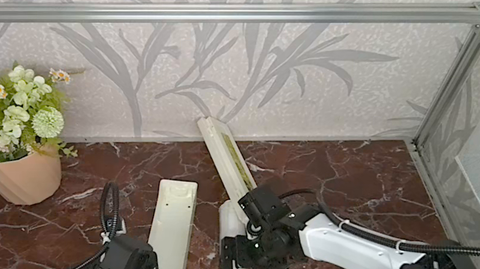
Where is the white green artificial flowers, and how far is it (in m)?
(21, 113), 0.885 m
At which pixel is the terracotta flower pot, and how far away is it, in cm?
(29, 180), 98.0 cm
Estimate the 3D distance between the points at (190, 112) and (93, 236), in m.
0.427
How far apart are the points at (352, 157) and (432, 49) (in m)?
0.321
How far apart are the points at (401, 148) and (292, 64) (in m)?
0.405
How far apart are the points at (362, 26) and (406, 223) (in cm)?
47.9
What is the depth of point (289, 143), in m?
1.240
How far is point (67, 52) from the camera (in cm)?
106.1
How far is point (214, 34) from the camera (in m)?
1.032
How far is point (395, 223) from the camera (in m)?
1.062
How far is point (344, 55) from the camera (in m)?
1.074
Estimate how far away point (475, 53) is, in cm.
102.1
